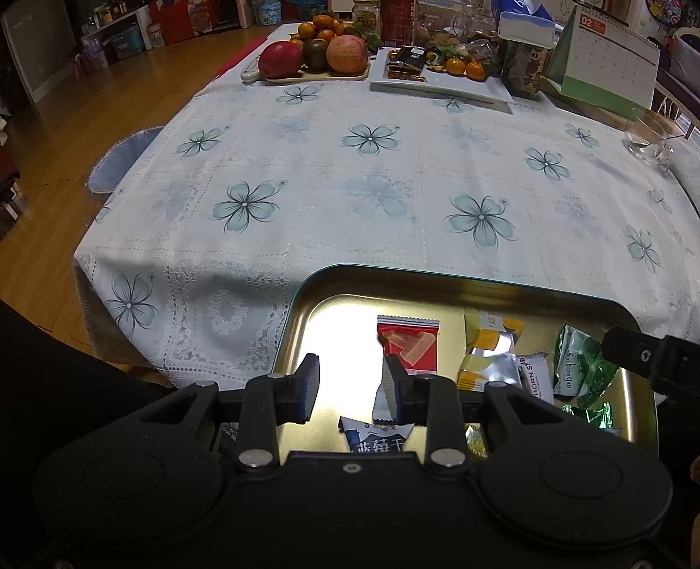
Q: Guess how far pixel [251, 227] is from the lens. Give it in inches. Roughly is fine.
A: About 12 in from the camera.
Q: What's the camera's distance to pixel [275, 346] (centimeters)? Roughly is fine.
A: Roughly 27 cm.
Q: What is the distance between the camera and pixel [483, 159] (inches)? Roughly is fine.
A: Depth: 15 in.
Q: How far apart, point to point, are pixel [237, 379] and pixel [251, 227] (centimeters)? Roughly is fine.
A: ~15 cm
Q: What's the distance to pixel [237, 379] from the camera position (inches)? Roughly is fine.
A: It's 11 in away.
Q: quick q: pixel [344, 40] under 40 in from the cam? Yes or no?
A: yes
